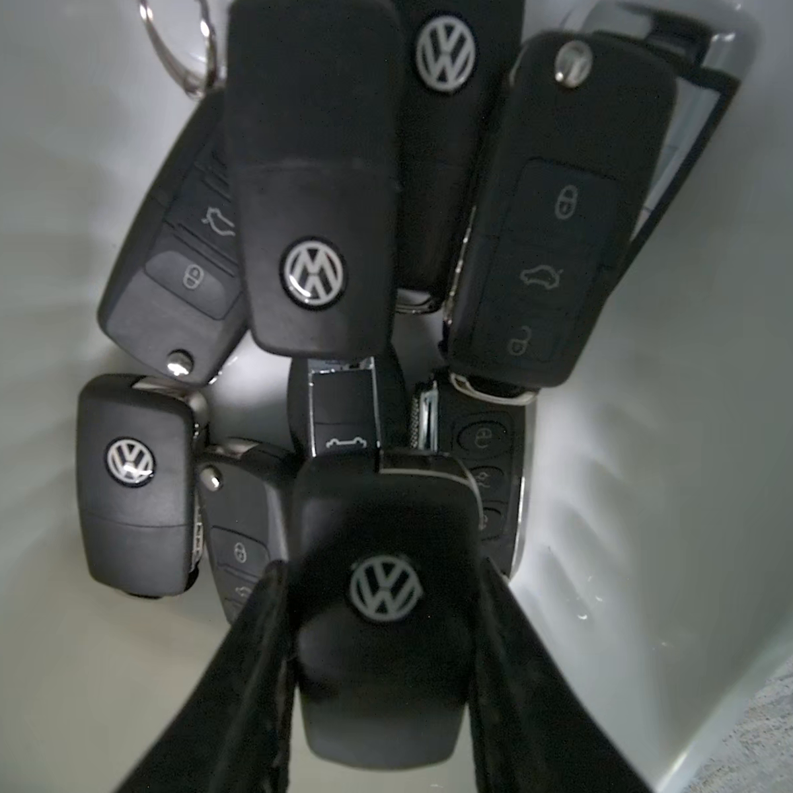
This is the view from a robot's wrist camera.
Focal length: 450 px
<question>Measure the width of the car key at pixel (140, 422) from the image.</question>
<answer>approximately 3.3 centimeters</answer>
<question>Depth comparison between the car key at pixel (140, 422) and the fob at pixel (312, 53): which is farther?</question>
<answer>the car key</answer>
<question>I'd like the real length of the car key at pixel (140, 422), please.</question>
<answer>approximately 6.3 centimeters</answer>
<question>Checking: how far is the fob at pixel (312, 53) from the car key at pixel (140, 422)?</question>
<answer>approximately 9.4 centimeters</answer>
